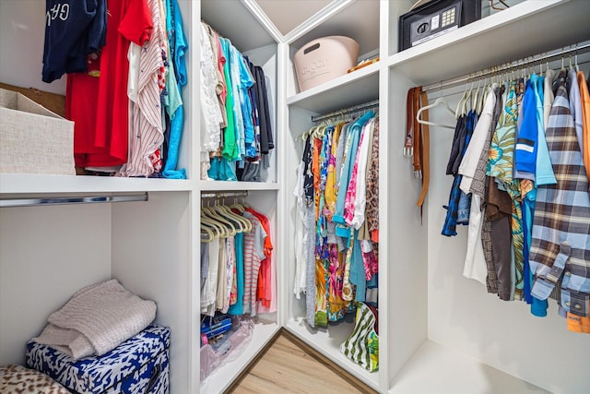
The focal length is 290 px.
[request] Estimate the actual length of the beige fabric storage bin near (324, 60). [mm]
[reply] about 399 millimeters
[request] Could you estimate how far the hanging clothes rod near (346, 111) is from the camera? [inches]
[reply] about 72.6 inches
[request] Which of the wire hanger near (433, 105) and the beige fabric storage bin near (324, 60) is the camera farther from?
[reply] the beige fabric storage bin
